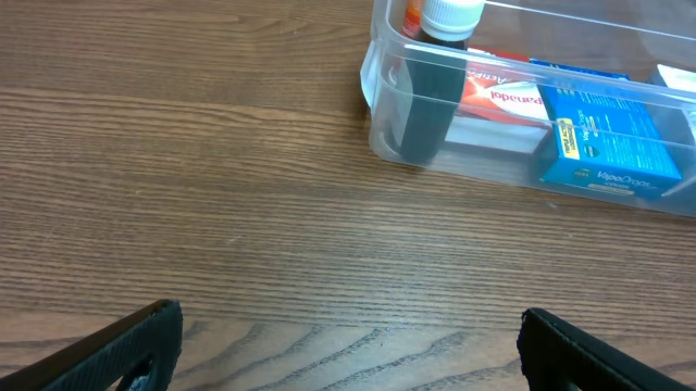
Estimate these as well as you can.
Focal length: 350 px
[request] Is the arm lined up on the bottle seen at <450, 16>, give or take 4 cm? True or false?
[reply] false
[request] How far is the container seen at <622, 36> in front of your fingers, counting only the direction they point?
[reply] 22.5 cm
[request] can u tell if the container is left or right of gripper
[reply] right
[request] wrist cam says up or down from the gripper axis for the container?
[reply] up
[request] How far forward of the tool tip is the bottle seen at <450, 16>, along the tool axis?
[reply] 11.8 cm
